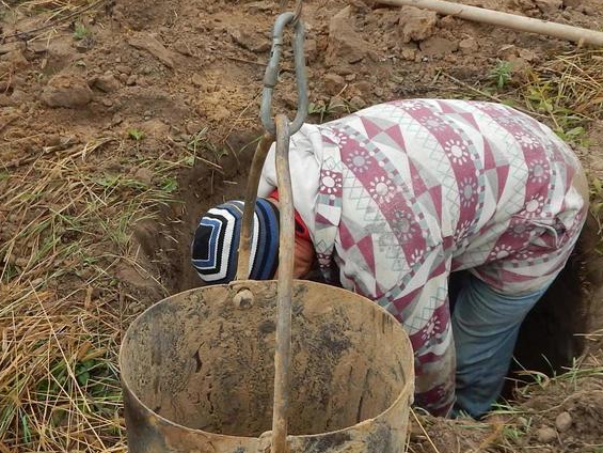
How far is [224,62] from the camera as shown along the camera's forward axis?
3228 mm

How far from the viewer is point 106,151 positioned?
2.84 m

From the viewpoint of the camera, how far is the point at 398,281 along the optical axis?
2.34 metres

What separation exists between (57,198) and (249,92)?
2.65 ft

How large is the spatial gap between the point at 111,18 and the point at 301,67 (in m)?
2.13

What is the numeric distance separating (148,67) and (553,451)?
1.81 m

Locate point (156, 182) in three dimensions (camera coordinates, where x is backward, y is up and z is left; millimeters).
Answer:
(-2760, 131, 433)

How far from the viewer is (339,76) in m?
3.24

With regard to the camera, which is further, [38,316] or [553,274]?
[553,274]

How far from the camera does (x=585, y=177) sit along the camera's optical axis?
9.10 ft

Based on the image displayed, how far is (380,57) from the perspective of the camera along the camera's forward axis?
336 cm

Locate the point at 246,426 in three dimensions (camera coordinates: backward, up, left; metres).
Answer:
(-2.00, -0.43, 0.12)

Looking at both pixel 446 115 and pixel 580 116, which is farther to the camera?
pixel 580 116

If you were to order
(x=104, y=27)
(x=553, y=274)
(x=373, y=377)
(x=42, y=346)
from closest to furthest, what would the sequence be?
(x=373, y=377) < (x=42, y=346) < (x=553, y=274) < (x=104, y=27)

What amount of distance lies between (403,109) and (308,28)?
1.06 m

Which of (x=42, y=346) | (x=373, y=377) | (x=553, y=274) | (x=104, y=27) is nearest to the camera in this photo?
(x=373, y=377)

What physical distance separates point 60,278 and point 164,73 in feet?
3.19

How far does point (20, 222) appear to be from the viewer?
2.54 meters

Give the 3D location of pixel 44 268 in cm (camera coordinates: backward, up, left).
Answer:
(-244, -11, 68)

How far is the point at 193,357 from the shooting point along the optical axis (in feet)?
5.88

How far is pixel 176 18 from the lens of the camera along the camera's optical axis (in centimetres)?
336

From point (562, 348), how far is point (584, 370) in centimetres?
87

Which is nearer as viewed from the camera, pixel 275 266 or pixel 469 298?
pixel 275 266
